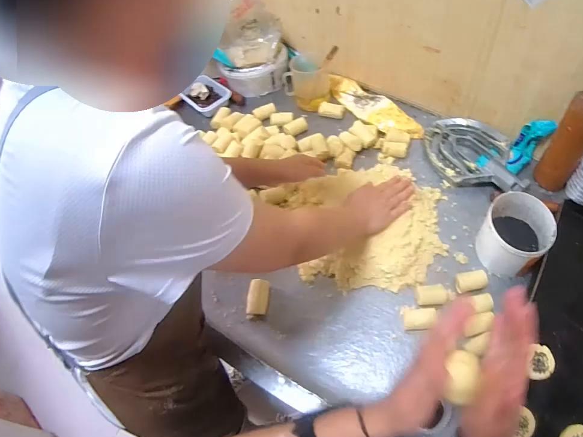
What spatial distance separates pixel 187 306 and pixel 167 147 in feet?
1.063

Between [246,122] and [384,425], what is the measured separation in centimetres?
83.5

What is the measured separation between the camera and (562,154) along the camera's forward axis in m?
0.695

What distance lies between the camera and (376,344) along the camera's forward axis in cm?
65.5

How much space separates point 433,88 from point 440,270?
516 millimetres

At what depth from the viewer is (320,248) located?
0.509 m

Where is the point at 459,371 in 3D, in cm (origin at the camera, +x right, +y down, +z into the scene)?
(14.7, 14.2, 29.3)

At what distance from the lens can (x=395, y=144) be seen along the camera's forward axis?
2.900 ft

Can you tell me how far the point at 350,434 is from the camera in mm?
331

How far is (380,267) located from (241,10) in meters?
0.869

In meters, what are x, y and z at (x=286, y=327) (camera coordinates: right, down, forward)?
(-0.015, 0.210, 0.702)

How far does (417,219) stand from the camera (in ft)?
2.423

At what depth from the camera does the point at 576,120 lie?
61.9cm

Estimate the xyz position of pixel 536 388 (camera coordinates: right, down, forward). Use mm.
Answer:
(416, 308, 498)

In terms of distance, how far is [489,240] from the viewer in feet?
2.194

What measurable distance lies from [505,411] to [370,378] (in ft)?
1.357

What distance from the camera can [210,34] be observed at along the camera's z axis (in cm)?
46.3
